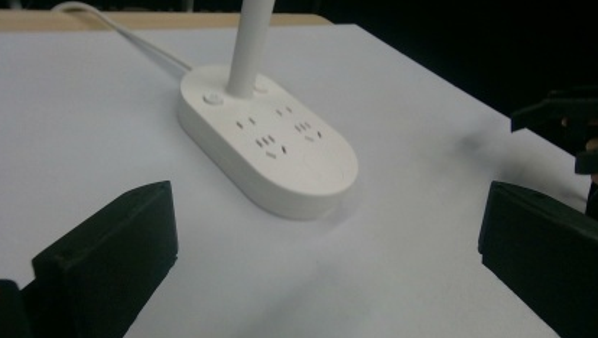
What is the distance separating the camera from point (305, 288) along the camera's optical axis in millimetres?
200

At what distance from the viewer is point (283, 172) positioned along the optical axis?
8.83 inches

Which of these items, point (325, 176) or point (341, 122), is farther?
point (341, 122)

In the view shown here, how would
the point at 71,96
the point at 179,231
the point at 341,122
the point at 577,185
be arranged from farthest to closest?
the point at 577,185, the point at 341,122, the point at 71,96, the point at 179,231

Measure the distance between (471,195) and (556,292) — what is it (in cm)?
30.2

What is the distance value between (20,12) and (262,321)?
17.25 inches

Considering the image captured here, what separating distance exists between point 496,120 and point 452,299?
0.400m

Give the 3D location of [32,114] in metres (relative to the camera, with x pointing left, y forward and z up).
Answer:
(0.197, 0.230, 0.040)

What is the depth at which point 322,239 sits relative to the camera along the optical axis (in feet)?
0.760

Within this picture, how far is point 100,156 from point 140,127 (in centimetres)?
4.3

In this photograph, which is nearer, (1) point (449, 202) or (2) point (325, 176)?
(2) point (325, 176)

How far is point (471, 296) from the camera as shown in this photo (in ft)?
0.779

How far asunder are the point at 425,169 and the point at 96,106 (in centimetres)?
32.2

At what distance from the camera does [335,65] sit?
18.56 inches

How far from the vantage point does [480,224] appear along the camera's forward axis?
30.4cm

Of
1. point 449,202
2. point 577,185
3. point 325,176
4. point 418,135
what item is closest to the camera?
point 325,176

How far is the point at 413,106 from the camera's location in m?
0.455

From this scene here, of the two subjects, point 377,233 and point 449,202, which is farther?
point 449,202

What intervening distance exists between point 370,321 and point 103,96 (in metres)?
0.275

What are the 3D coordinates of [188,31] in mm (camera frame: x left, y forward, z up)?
(143, 404, 178)

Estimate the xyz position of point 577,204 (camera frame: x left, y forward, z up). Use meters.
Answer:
(-0.358, 0.400, -0.046)

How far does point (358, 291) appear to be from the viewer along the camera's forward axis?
0.210 m

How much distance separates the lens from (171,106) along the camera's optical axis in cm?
28.5
